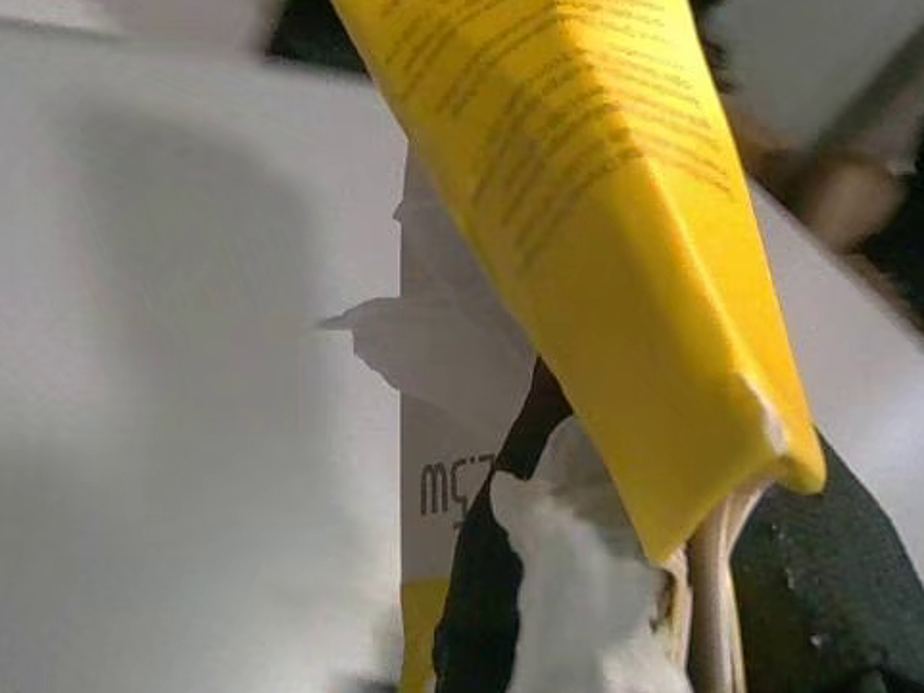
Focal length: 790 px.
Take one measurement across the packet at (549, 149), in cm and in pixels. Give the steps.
Physical span ≈ 2.8 cm
Edges: (448, 204), (707, 66)
Span in pixels = √((707 - 448)² + (204 - 66)²) = 293 px
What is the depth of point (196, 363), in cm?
29.1
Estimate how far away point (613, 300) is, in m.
0.062
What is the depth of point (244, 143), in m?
0.409
